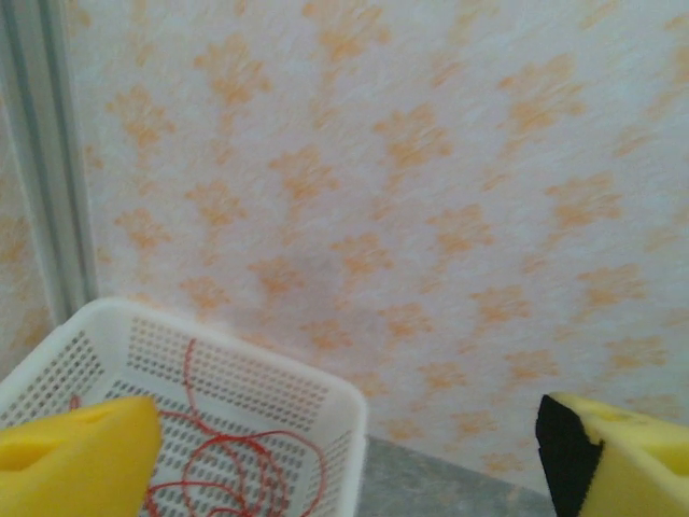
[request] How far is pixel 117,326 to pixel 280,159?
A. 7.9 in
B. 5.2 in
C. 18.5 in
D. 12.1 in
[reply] D
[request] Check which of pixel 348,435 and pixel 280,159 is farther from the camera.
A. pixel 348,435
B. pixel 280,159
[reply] A
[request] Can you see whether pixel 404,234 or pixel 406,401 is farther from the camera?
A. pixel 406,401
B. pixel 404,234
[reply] A
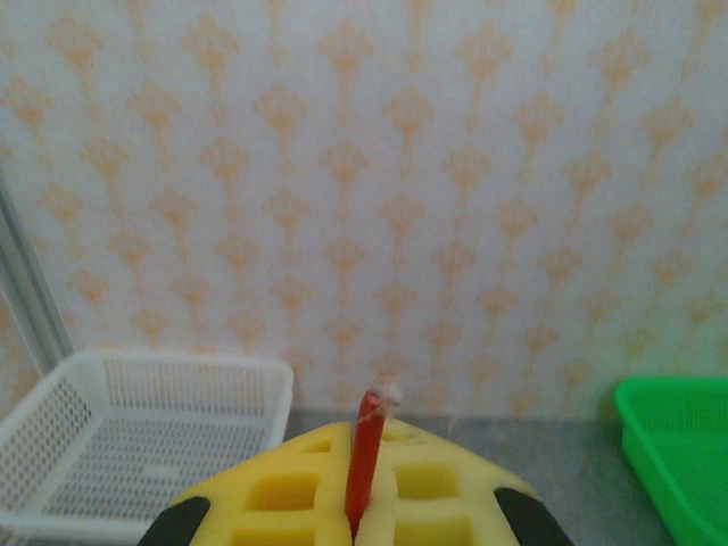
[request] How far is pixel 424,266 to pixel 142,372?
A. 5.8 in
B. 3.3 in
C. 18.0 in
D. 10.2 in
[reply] C
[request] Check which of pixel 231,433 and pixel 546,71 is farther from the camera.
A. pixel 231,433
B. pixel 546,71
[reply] A
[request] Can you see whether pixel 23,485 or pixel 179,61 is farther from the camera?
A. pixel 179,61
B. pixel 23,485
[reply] B
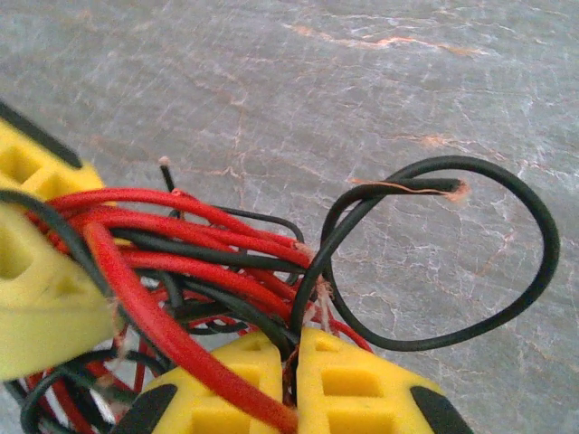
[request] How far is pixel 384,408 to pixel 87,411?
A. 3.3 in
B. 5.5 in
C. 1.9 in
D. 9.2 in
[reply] A
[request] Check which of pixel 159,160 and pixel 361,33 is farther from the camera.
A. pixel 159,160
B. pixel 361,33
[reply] B
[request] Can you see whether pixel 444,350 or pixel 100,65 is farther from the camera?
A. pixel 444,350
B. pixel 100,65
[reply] B
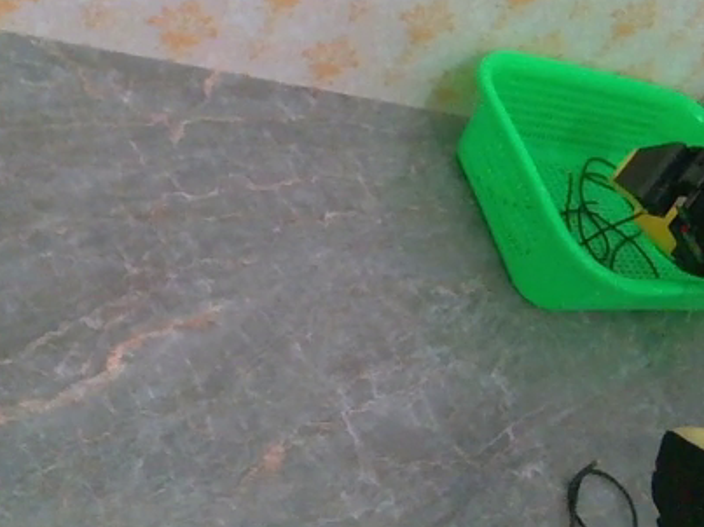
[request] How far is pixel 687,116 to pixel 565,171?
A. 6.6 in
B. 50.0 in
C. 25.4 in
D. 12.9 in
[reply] A
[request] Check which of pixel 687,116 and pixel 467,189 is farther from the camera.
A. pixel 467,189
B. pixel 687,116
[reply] B
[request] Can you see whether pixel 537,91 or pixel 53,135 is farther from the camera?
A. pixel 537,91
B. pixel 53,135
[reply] A
